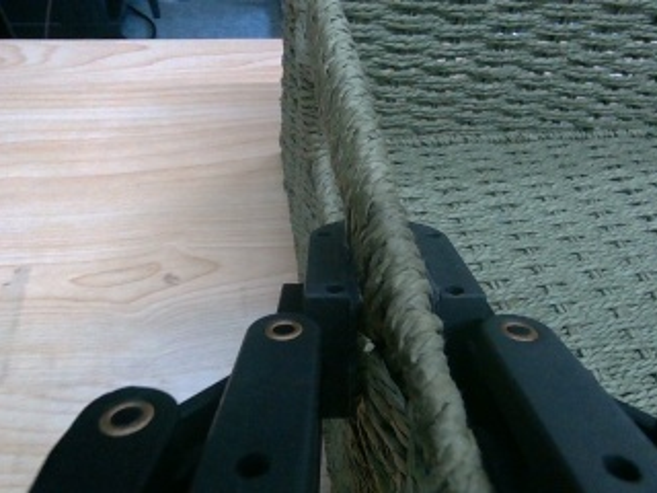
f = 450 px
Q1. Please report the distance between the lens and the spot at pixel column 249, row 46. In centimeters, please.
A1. 31.3 cm

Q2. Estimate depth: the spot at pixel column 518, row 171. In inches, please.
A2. 9.9 in

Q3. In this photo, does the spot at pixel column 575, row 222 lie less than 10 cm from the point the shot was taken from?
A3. nope

